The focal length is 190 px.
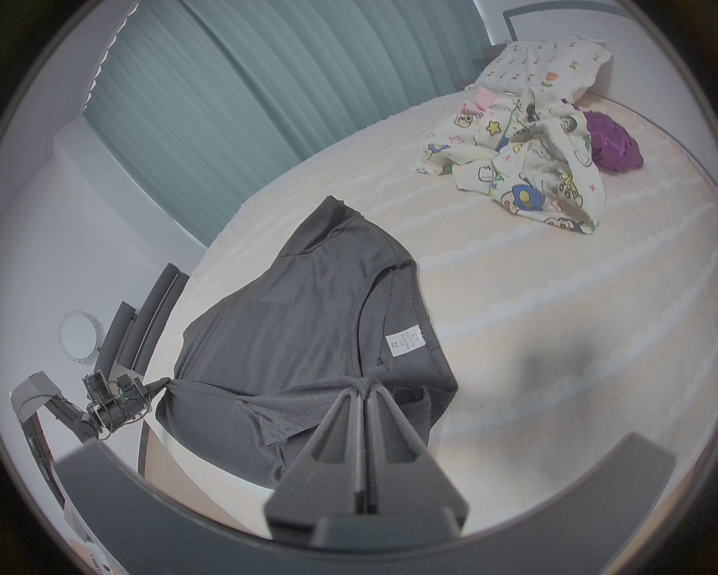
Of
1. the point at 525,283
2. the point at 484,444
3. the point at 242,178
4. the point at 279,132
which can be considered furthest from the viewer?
the point at 242,178

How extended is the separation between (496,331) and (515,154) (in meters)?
0.217

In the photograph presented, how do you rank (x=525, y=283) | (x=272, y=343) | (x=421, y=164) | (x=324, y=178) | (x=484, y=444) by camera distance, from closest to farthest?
(x=484, y=444), (x=525, y=283), (x=272, y=343), (x=421, y=164), (x=324, y=178)

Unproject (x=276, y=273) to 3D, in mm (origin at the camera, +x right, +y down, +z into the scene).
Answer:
(-145, -24, 328)

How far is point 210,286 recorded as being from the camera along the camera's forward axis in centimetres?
53.0

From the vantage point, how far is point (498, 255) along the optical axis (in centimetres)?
16.9

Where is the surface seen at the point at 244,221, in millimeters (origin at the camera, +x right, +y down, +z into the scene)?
(-539, -310, 810)

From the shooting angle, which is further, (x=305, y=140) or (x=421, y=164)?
(x=305, y=140)

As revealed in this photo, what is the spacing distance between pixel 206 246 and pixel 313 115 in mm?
2115

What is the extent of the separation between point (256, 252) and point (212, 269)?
1.089 feet

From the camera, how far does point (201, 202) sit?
1.617 metres

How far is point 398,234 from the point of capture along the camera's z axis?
252 mm

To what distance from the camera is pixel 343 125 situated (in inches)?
44.29

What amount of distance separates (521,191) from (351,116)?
1430 mm

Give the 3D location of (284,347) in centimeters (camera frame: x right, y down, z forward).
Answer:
(-9.3, 7.5, 22.8)

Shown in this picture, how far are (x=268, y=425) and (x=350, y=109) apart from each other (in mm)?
1610

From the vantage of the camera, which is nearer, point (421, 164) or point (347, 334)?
point (347, 334)

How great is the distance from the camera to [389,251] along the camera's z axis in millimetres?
224

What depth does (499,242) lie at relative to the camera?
0.175m

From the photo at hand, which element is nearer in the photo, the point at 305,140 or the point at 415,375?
the point at 415,375

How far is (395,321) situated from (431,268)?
7.0 cm

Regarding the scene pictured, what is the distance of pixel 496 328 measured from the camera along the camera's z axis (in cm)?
13.7

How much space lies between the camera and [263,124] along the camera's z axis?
3.571 ft
